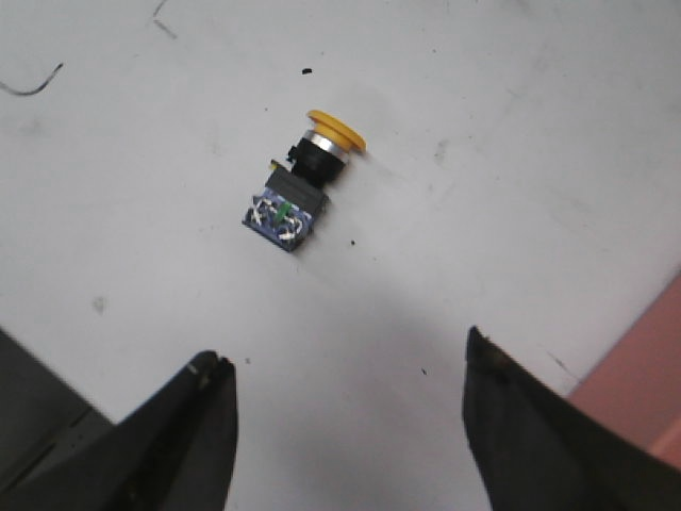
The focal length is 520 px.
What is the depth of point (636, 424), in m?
0.243
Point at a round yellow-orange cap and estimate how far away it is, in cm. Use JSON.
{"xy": [327, 125], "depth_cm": 28.0}
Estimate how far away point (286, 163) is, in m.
0.314
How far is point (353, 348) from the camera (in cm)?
31.4
